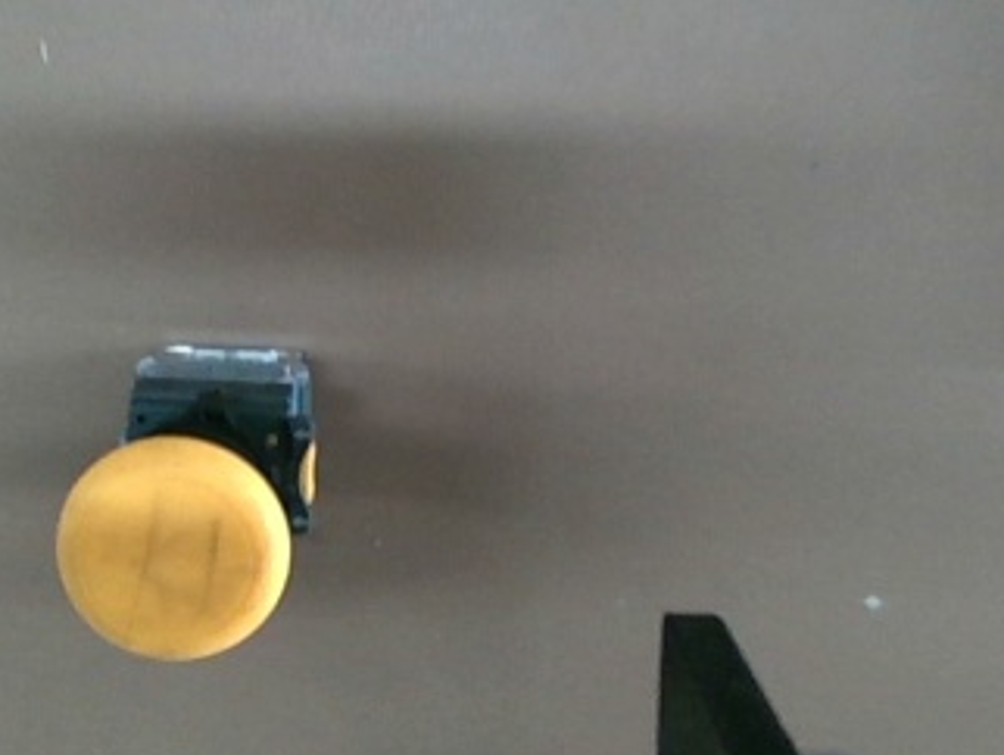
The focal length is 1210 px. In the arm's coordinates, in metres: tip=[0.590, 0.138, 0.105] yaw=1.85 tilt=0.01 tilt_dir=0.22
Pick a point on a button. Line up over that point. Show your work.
Button: pixel (179, 544)
Going straight down, the gripper lands at: (345, 407)
Error right in the picture ≈ -0.025 m
Error up in the picture ≈ 0.001 m
Picture right, in the arm's axes = (cos(yaw), sin(yaw)) = (cos(1.85), sin(1.85)) = (-0.276, 0.961)
Picture up, in the arm's axes = (-sin(yaw), cos(yaw)) = (-0.961, -0.276)
Move = error right · picture right + error up · picture up = -0.025 · (-0.276, 0.961) + 0.001 · (-0.961, -0.276) = (0.006, -0.024) m
New position = tip + move = (0.590, 0.138) + (0.006, -0.024) = (0.596, 0.114) m
Length of the move = √(0.006² + (-0.024)²) = 0.025 m
Lined up before moving (within 0.02 m)? 0.025 ≥ 0.02, so no
